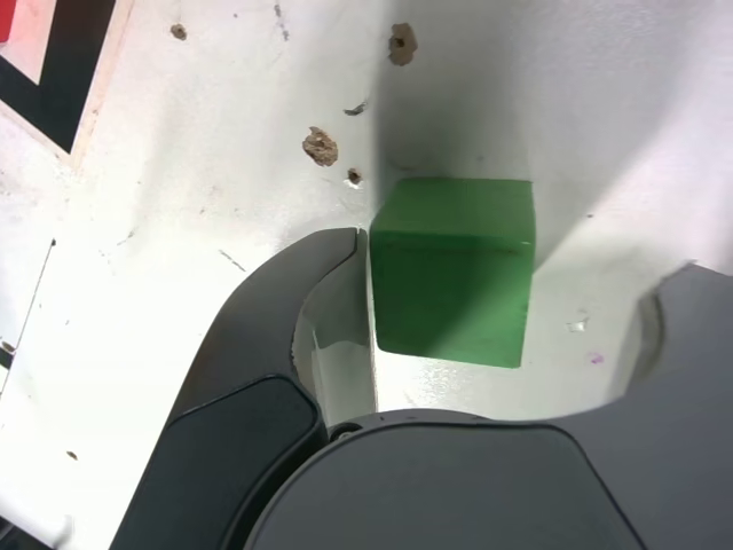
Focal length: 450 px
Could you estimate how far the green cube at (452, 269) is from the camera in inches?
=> The green cube at (452, 269) sits about 4.1 in away.
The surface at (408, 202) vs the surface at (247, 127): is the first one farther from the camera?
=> no
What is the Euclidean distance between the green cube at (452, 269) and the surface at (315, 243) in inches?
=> roughly 1.3 in
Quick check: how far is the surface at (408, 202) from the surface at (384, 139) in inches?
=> approx 1.1 in
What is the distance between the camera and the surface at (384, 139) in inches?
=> Around 5.4 in.
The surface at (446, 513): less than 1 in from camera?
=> no
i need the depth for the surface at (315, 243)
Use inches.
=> 4.3 in or so.
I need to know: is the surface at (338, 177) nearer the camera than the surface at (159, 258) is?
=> yes
